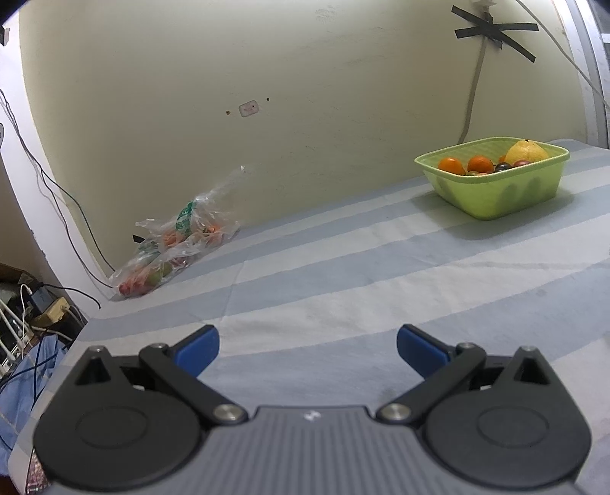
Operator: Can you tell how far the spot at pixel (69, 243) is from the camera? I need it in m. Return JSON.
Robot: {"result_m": 0.532}
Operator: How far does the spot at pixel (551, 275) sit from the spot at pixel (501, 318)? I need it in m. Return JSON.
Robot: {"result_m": 0.064}
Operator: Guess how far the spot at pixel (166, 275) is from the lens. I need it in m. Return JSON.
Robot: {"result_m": 0.449}
